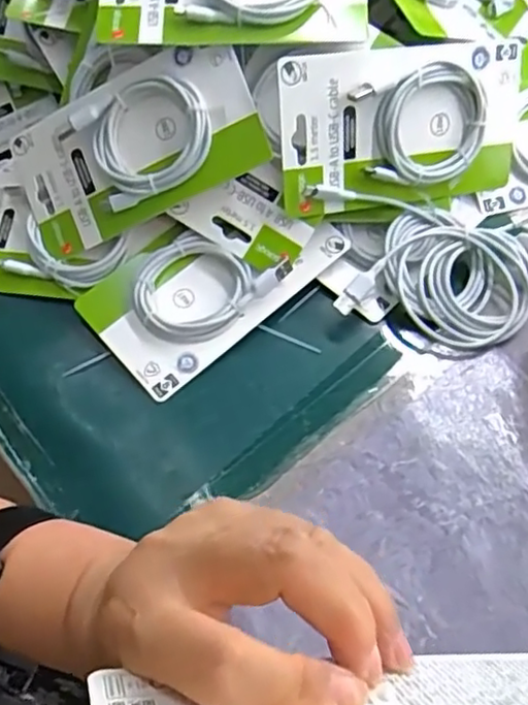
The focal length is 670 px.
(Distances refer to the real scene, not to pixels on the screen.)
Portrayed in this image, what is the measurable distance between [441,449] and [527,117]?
285 millimetres

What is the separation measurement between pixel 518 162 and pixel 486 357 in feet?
0.538

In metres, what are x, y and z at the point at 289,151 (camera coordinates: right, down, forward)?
(0.017, -0.134, 0.452)

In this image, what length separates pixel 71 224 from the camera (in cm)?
49.1

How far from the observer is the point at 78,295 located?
479 mm

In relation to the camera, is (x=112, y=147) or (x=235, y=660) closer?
(x=235, y=660)

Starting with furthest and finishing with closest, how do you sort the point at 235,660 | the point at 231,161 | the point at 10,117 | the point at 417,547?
the point at 10,117
the point at 231,161
the point at 417,547
the point at 235,660

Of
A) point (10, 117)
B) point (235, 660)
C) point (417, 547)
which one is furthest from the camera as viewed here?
point (10, 117)

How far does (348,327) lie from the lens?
1.601 ft

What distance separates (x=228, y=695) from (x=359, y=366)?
310mm

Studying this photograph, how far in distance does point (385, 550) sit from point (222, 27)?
1.145 feet

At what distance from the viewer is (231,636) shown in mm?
173

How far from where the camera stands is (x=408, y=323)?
18.91 inches

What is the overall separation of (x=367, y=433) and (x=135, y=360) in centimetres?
16.4

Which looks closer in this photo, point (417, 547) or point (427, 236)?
point (417, 547)

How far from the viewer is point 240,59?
18.10 inches

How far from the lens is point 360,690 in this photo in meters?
0.184

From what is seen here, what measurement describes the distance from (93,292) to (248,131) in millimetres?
155

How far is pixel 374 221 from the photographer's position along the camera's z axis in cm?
49.6

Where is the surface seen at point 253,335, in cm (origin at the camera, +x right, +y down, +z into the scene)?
(-0.8, -1.1, 46.5)

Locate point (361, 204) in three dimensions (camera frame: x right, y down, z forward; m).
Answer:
(0.069, -0.104, 0.481)

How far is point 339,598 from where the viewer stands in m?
0.190

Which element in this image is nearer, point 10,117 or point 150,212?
point 150,212
